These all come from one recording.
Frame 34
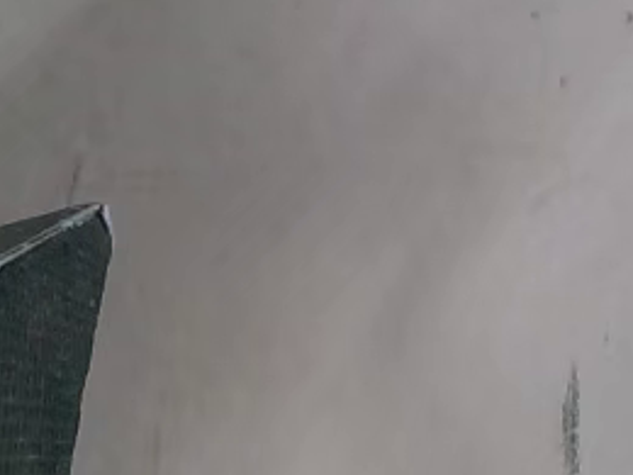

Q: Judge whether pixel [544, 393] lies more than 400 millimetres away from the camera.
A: No.
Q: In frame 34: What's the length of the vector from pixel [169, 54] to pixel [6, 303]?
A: 105 millimetres.
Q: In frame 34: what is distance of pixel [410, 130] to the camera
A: 172 millimetres.
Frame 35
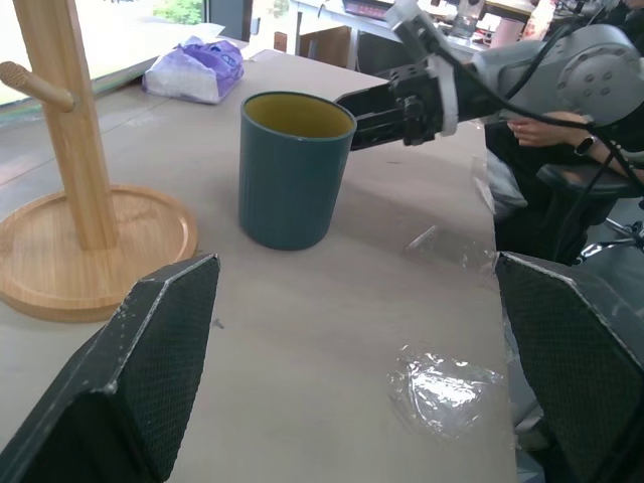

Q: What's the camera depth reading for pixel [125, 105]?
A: 440 millimetres.
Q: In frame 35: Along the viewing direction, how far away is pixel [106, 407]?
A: 55 millimetres.
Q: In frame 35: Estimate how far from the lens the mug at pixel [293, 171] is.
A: 250 millimetres.
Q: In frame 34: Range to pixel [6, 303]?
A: 78 millimetres.
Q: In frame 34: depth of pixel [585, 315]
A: 163 millimetres.
